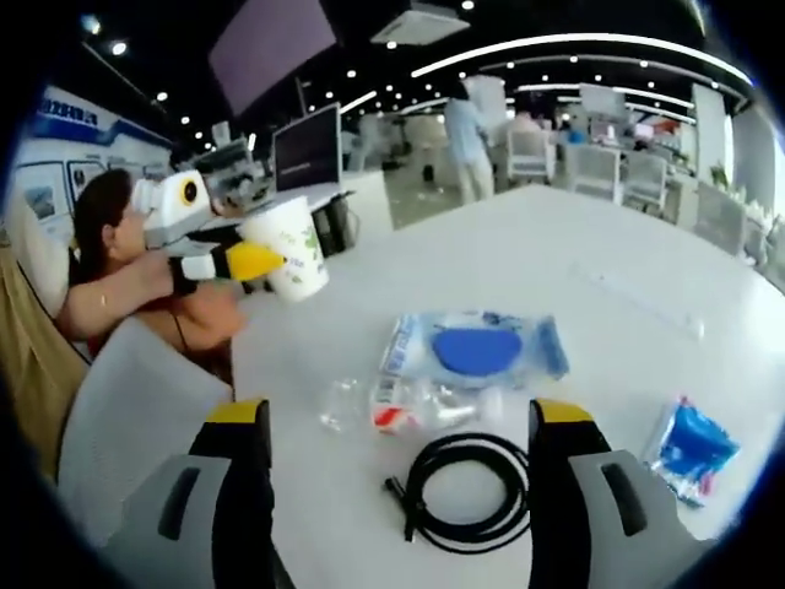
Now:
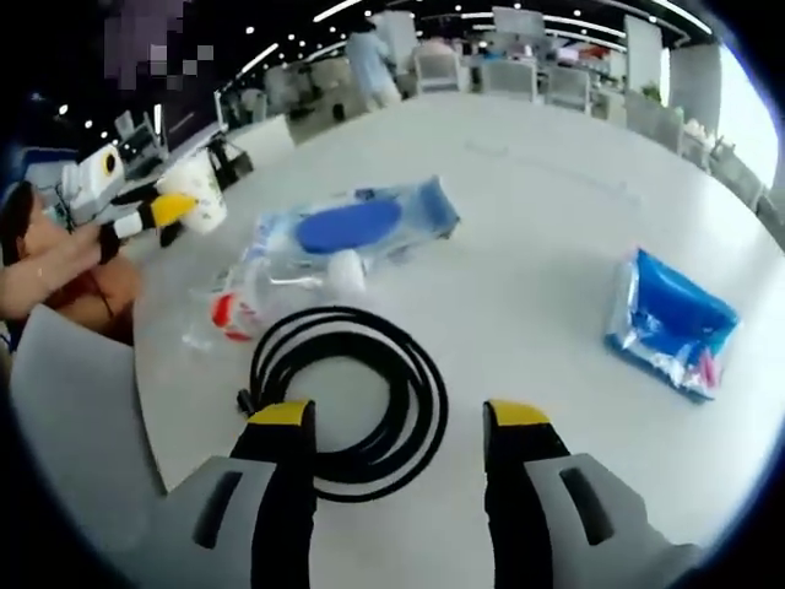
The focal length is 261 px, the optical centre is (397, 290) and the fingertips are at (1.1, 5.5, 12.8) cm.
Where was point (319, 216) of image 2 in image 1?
[454, 333]
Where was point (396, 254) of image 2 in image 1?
[519, 387]
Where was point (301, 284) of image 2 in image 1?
[458, 411]
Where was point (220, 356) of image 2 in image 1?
[357, 439]
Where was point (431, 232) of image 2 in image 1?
[546, 373]
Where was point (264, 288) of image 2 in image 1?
[431, 410]
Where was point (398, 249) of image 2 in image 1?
[521, 384]
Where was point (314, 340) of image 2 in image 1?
[459, 449]
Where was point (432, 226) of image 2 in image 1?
[547, 368]
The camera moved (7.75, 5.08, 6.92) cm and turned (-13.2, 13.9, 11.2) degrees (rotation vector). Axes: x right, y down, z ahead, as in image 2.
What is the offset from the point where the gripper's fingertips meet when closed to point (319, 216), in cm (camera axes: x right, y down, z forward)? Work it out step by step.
Same point in image 1: (454, 333)
Lens distortion: too large to triangulate
Estimated depth ~ 26.7 cm
Right of the camera ~ -8.4 cm
Down from the camera ~ -8.0 cm
From the fingertips = (right, down, depth) - fingertips = (-8.4, -8.0, 26.7) - (1.1, 5.5, 12.8) = (-9.5, -13.5, 13.9) cm
If I closed now, would that point be between the fingertips? no
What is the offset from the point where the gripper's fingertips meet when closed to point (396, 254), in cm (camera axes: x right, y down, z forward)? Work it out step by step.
Same point in image 1: (519, 387)
Lens distortion: too large to triangulate
Estimated depth ~ 22.0 cm
Right of the camera = (x - centre x) * depth / focal length = (396 - 397) * 22.0 / 261 = -0.1 cm
Down from the camera = (y - centre y) * depth / focal length = (254 - 290) * 22.0 / 261 = -3.0 cm
From the fingertips = (right, down, depth) - fingertips = (-0.1, -3.0, 22.0) - (1.1, 5.5, 12.8) = (-1.2, -8.5, 9.2) cm
If I closed now, would that point be between the fingertips? no
